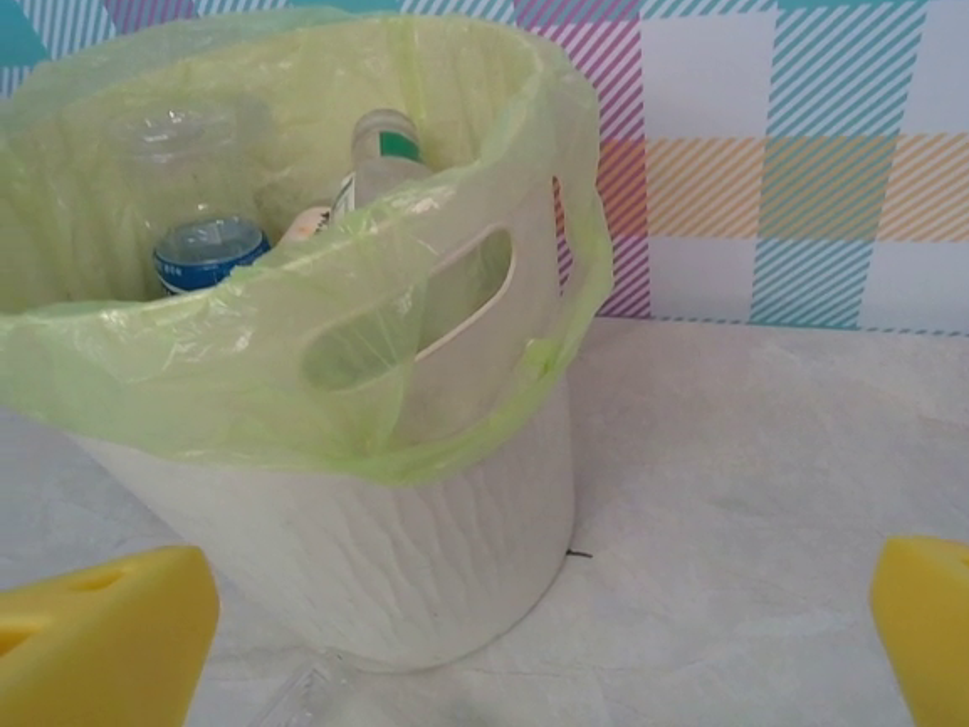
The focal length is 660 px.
If the bottle at (188, 165) were pushed directly toward the centre of the photo, which way would it move in the image, right or left?
=> Right.
Would someone who claims the bottle at (188, 165) lies right of the image centre be mistaken?
=> Yes.
